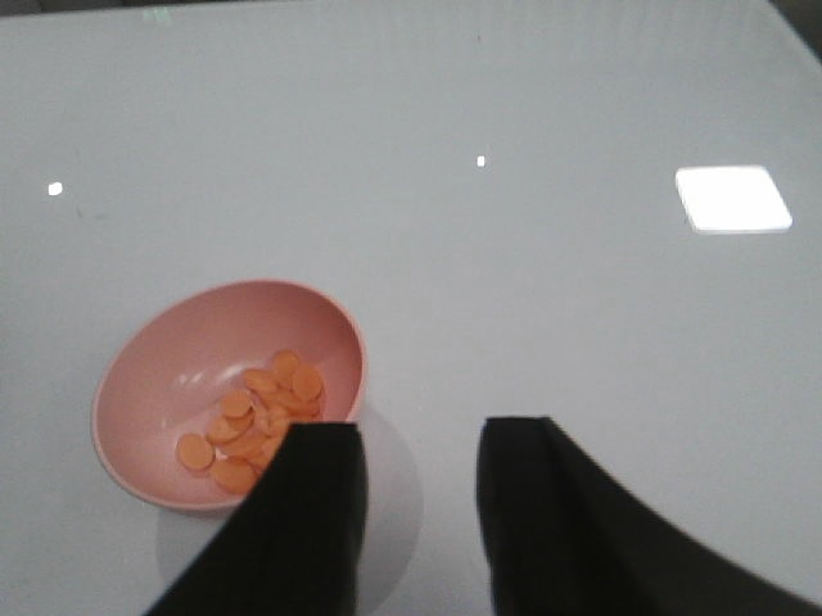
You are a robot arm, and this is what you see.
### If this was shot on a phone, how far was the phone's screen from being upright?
49 degrees.

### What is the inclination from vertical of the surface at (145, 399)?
21 degrees.

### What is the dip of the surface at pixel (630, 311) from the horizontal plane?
0 degrees.

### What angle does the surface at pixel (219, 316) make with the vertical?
16 degrees.

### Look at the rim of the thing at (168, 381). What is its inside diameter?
12.4cm.

